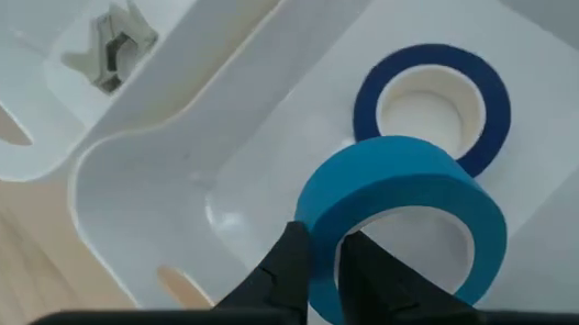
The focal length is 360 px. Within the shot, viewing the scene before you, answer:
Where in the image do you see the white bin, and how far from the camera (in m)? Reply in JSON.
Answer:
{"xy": [147, 213], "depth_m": 0.138}

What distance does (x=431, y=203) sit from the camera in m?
0.10

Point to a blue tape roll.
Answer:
[404, 213]

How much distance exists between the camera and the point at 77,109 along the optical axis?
210mm

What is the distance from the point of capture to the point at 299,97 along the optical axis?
0.18 m

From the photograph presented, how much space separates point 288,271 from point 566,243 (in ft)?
0.46

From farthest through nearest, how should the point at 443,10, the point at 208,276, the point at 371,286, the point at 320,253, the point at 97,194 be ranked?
the point at 443,10 → the point at 208,276 → the point at 97,194 → the point at 320,253 → the point at 371,286

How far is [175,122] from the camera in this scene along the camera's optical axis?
0.14 metres

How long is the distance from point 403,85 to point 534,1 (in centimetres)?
7.0

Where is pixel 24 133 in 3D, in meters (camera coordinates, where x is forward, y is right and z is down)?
(0.161, -0.120, -0.013)

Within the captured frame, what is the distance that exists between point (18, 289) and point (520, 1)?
303mm

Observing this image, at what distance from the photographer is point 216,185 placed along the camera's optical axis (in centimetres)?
18.3

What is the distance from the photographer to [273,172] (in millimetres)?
178

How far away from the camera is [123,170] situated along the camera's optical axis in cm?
12.4

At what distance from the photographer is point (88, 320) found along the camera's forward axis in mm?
34

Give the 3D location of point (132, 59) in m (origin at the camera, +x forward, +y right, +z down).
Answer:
(0.188, -0.082, -0.053)

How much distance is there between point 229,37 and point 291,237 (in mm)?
82

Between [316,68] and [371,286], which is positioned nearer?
[371,286]

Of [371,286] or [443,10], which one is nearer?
[371,286]
